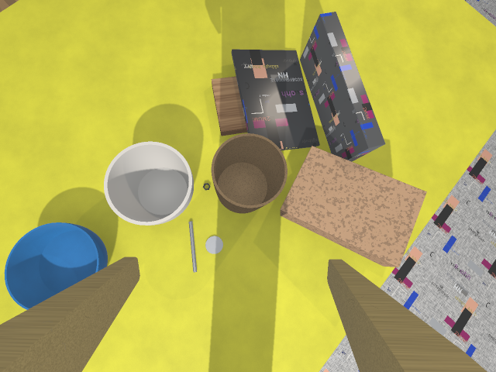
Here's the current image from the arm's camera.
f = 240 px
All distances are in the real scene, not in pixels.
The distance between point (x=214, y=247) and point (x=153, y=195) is 116 mm.
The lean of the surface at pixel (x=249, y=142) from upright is 0 degrees.
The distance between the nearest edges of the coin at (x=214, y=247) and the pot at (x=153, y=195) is 55 mm.
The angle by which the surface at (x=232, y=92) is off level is 0 degrees.
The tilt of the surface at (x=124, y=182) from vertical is 11 degrees.
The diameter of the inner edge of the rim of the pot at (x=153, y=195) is 93 mm.
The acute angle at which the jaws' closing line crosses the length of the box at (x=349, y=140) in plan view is 74 degrees.
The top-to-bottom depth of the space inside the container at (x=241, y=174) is 107 mm.
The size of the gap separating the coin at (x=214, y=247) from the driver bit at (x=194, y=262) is 15 mm.
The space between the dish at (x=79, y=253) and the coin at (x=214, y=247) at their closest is 128 mm.
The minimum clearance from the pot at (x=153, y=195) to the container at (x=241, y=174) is 25 mm.
